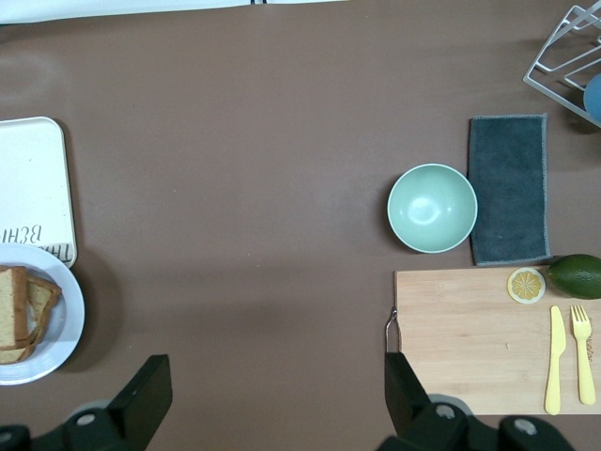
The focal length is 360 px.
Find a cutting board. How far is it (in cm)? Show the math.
Location: (476, 345)
Edges: (498, 268), (498, 413)
Size in pixels = 413 - 268 = 145 px
Actual size ≈ 23.3 cm
Distance = focal length × actual size / size in pixels = 360 × 23.3 / 145 = 57.8 cm
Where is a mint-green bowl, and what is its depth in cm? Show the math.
Location: (433, 204)
Edges: (388, 208), (477, 208)
Size in pixels = 477 - 388 = 89 px
Actual size ≈ 13.1 cm
Distance = focal length × actual size / size in pixels = 360 × 13.1 / 89 = 53.0 cm
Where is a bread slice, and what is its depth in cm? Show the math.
Location: (13, 277)
Edges: (14, 267), (14, 349)
Size in pixels = 349 - 267 = 82 px
Actual size ≈ 12.4 cm
Distance = focal length × actual size / size in pixels = 360 × 12.4 / 82 = 54.4 cm
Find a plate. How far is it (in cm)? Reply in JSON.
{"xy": [66, 326], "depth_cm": 59.5}
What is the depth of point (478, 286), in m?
0.577
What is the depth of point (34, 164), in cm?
61.6
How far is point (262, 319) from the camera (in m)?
0.605
